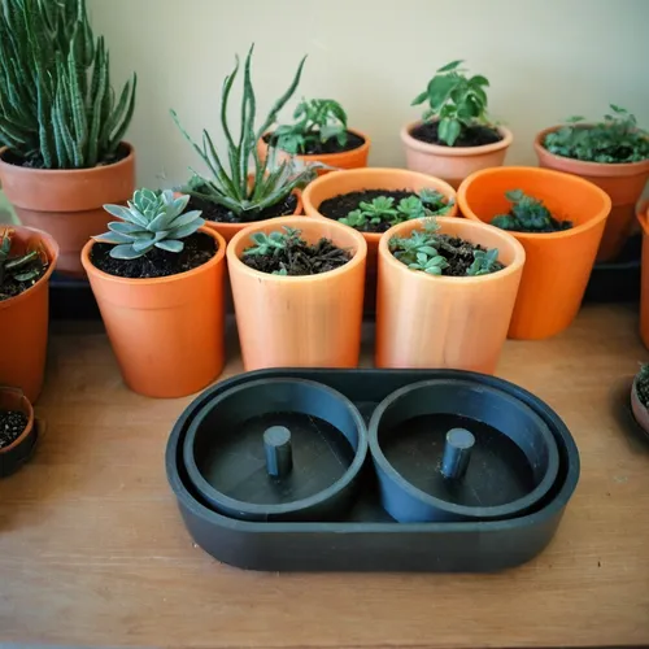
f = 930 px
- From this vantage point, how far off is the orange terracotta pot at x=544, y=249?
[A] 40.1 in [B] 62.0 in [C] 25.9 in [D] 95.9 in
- [C]
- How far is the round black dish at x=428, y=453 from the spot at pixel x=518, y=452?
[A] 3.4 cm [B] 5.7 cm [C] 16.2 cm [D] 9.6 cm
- [B]
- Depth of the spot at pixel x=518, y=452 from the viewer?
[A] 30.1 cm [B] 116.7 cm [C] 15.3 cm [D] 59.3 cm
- [D]
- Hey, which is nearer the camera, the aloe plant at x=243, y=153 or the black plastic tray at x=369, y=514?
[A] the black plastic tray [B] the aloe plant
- [A]
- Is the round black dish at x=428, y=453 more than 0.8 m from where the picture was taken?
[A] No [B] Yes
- [A]
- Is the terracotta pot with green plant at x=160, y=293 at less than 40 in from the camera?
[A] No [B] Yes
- [B]
